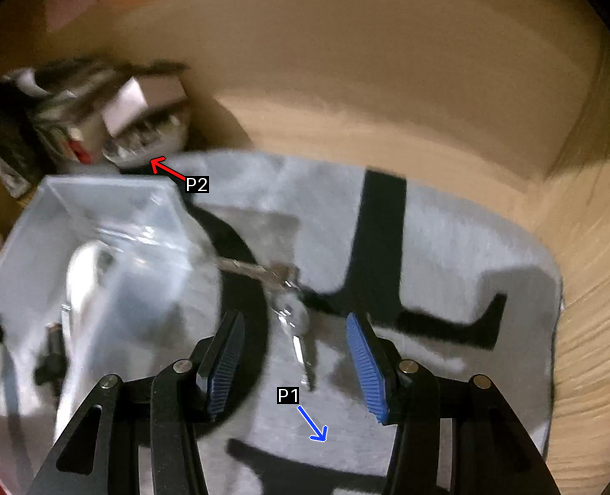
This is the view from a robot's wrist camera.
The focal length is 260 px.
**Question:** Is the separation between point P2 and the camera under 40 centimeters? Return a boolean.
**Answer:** true

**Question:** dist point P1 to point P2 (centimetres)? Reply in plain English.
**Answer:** Around 28.9 centimeters, point to point.

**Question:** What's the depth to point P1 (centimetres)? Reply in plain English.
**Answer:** About 12.4 centimeters.

